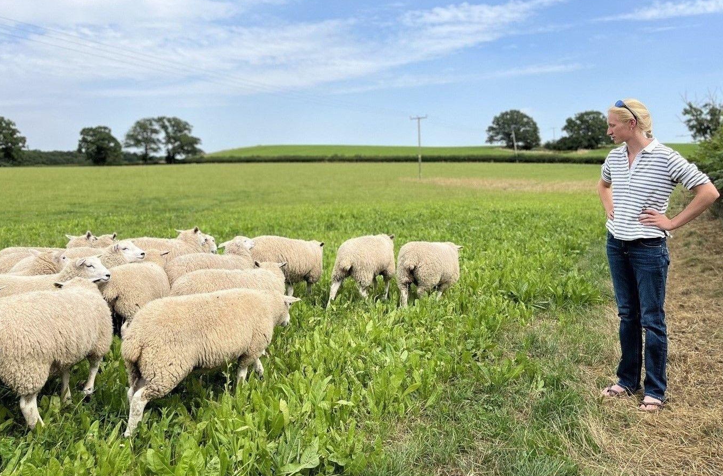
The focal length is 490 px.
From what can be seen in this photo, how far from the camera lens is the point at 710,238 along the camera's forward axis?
12.6m

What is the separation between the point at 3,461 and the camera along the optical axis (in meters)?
3.62

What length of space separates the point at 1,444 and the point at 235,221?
15.3 metres

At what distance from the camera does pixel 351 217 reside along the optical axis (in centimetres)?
2003

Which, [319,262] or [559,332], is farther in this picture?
[319,262]

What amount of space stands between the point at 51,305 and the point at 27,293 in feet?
1.24

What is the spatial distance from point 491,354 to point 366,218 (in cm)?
1424

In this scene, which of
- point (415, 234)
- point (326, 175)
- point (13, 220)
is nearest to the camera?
point (415, 234)

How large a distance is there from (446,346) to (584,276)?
479 centimetres

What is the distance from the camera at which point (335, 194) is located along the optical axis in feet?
123

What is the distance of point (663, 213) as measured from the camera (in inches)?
176

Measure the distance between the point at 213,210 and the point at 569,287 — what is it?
21145 millimetres

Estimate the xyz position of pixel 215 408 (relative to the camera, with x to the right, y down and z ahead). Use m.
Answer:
(-1.27, 1.48, 4.28)

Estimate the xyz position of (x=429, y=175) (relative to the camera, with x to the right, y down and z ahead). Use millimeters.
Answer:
(8902, -8273, 64971)

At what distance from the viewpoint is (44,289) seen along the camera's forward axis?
219 inches

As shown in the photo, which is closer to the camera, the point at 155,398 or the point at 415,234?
the point at 155,398

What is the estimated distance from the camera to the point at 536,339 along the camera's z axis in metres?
6.17

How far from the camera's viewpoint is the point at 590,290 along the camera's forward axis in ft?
26.1

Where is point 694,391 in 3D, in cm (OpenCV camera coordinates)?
(333, 154, 496)

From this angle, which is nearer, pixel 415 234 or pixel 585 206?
pixel 415 234

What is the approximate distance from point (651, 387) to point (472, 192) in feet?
122

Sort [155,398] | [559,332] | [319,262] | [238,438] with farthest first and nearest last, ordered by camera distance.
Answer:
[319,262] > [559,332] > [155,398] > [238,438]

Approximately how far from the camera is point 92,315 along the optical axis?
15.9 ft
